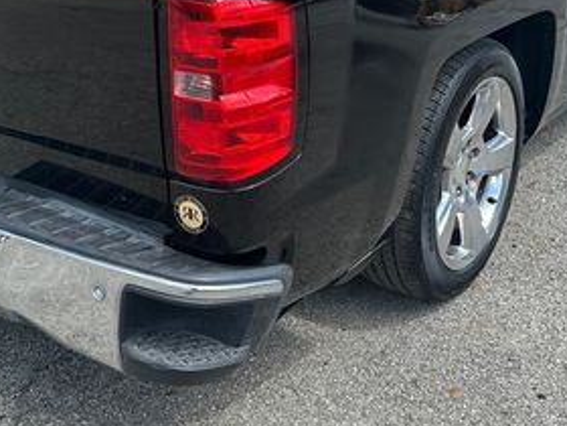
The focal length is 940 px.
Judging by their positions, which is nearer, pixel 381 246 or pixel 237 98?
pixel 237 98

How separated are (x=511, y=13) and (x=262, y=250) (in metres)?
1.31

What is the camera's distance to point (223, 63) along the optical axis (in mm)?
1955

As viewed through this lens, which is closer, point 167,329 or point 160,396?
point 167,329

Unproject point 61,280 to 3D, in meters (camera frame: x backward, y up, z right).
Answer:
(-2.18, -0.15, -0.50)

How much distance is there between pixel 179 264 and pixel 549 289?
1.68 m

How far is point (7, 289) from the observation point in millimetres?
2284

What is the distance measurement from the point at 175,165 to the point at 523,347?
1437mm

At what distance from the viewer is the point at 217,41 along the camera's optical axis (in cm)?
193

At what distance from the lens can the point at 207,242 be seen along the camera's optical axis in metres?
2.19

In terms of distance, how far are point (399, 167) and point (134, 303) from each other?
84 centimetres

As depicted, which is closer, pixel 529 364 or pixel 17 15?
pixel 17 15

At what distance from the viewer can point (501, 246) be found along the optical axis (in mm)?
3657

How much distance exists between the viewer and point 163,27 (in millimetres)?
1974

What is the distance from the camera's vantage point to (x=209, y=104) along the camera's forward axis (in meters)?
2.00

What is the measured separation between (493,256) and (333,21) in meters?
1.69

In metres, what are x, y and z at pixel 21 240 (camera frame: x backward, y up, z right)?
(-2.21, -0.06, -0.60)

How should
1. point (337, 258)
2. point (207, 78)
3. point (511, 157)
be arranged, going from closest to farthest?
point (207, 78), point (337, 258), point (511, 157)

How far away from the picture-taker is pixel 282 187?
219 cm

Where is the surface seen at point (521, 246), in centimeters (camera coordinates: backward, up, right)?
(-366, -13, 92)

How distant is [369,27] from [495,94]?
1.01 meters

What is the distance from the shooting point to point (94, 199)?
7.66 ft

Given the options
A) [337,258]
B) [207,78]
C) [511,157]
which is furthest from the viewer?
[511,157]
